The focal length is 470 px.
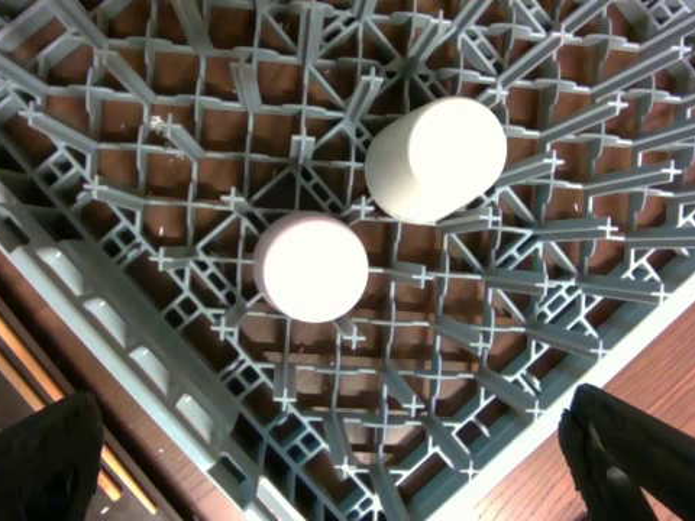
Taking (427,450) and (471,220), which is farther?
(427,450)

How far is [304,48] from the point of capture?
332 millimetres

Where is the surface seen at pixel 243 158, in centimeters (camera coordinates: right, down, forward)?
(-7.6, -7.4, 33.8)

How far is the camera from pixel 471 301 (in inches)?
14.46

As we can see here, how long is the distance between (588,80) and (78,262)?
0.39 m

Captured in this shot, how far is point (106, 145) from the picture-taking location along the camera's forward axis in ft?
1.06

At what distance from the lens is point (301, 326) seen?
35.5 cm

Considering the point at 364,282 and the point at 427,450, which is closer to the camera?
the point at 364,282

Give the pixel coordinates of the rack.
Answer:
(329, 463)

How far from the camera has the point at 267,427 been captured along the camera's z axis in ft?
1.14

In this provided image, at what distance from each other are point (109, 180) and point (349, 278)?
0.667 feet

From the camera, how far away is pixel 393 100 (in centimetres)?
35.2

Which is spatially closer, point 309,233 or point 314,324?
point 309,233

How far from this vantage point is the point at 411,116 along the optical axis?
268 millimetres

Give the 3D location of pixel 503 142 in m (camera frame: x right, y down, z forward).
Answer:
(0.086, -0.066, 0.264)

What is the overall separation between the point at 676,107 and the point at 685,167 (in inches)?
1.95

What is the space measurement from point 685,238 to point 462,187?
0.675ft

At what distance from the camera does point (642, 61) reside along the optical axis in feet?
1.15
